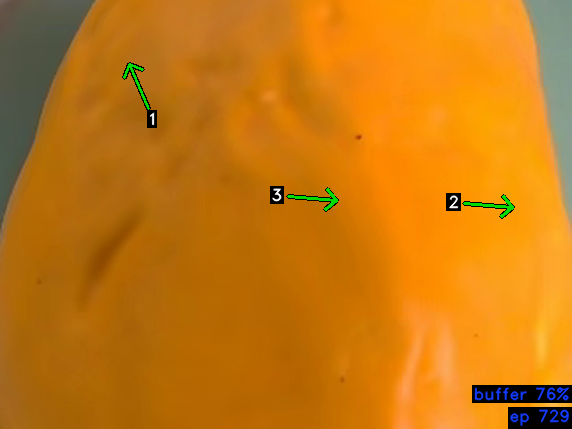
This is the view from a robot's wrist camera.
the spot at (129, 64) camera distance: 6.4 centimetres
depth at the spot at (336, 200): 5.6 centimetres
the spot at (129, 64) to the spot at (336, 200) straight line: 2.4 centimetres
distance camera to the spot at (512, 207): 6.3 centimetres
